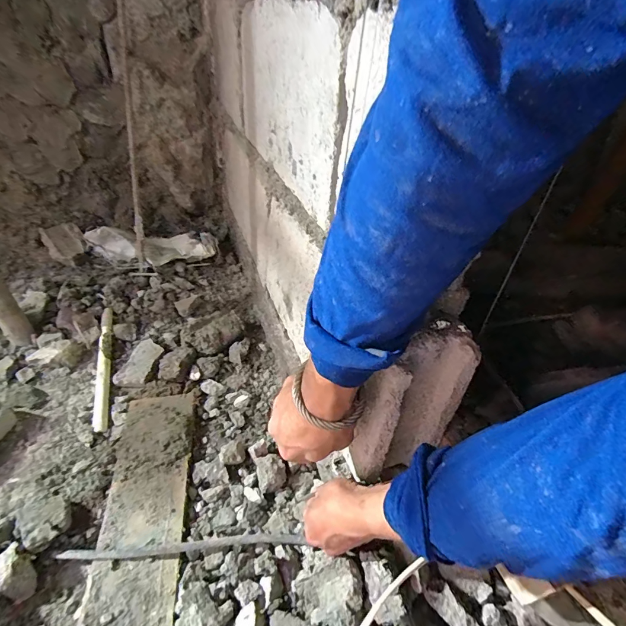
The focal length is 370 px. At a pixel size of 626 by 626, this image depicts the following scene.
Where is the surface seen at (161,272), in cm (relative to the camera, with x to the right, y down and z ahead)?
(-35.1, -9.3, 86.4)

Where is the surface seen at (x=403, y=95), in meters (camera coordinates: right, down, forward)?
(0.037, -0.090, 0.154)

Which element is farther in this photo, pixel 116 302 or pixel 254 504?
pixel 116 302

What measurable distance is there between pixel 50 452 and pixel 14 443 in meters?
0.060

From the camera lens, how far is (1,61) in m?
0.748

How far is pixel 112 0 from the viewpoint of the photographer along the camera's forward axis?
0.740 meters

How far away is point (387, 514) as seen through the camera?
309mm

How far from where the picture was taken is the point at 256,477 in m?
0.522

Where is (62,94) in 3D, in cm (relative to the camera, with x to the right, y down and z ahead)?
(-53.7, -46.9, 80.1)

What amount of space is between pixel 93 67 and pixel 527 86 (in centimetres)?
95.6

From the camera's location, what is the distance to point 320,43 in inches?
13.17

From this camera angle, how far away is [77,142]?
0.852 meters

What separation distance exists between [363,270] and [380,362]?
6.4 centimetres

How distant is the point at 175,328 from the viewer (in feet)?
2.476

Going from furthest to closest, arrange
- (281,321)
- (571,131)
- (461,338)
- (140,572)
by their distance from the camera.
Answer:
(281,321) > (140,572) > (461,338) > (571,131)

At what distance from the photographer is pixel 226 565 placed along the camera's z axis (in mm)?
443

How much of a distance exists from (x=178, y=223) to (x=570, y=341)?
3.076 feet

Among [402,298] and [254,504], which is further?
[254,504]

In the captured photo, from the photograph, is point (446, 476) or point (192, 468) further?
point (192, 468)

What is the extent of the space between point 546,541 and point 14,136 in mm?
1120

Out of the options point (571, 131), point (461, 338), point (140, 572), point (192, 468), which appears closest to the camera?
point (571, 131)

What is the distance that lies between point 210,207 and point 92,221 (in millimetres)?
295

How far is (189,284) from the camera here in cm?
84.8
